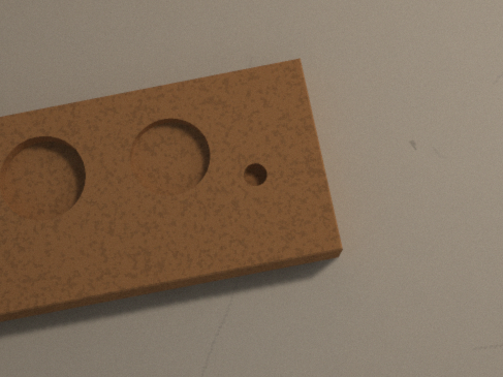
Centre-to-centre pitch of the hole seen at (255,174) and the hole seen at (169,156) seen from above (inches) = 1
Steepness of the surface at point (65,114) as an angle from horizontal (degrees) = 0
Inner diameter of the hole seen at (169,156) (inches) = 1
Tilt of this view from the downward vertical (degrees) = 15
